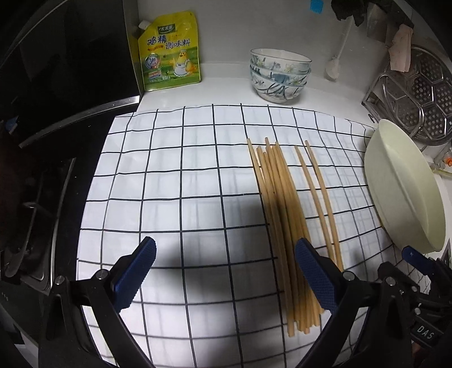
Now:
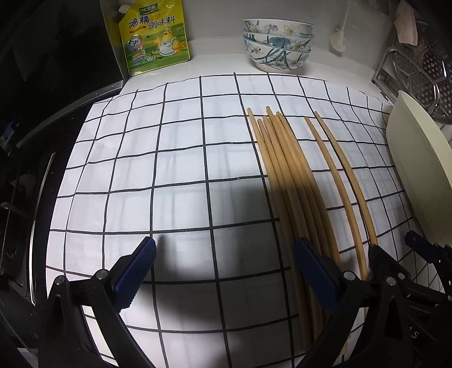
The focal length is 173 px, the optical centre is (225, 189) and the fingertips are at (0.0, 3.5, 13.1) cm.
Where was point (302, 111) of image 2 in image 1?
[293, 140]
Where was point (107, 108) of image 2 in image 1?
[130, 124]
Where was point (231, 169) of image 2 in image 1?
[238, 188]
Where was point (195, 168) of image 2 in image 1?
[212, 185]
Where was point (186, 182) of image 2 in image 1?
[206, 195]
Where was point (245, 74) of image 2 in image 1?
[249, 106]
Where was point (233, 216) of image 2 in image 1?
[239, 222]
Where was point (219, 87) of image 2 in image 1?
[228, 117]
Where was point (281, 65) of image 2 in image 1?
[280, 96]
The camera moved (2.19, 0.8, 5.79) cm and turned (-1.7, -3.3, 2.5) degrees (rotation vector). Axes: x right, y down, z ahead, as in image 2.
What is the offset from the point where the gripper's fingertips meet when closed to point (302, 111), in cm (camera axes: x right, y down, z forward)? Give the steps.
In image 1: (293, 140)
Lens distortion: too large to triangulate
Depth by eye ≈ 18.6 cm
Right of the camera ≈ 9.6 cm
Down from the camera ≈ -9.9 cm
From the fingertips = (right, down, depth) − fingertips = (9.6, -9.9, 18.6) − (0.0, 3.5, 13.1) = (9.6, -13.4, 5.5) cm
Would the fingertips close on that exact spot? no
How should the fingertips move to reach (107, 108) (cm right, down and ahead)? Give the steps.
In image 1: (130, 124)
Lens distortion: too large to triangulate
Depth by eye ≈ 18.0 cm
Right of the camera ≈ -16.5 cm
Down from the camera ≈ -11.3 cm
From the fingertips = (right, down, depth) − fingertips = (-16.5, -11.3, 18.0) − (0.0, 3.5, 13.1) = (-16.5, -14.8, 4.9) cm
Would the fingertips close on that exact spot? no
